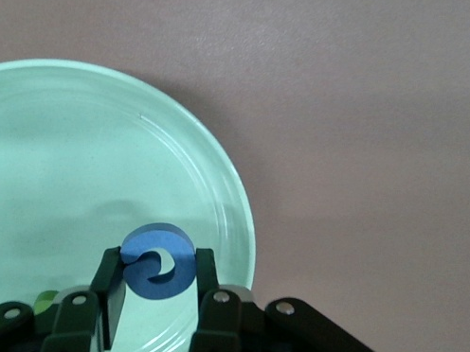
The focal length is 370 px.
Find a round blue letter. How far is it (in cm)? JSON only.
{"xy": [157, 262], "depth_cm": 14.9}
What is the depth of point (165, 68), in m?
0.191
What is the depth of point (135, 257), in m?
0.148
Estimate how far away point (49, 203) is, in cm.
19.3
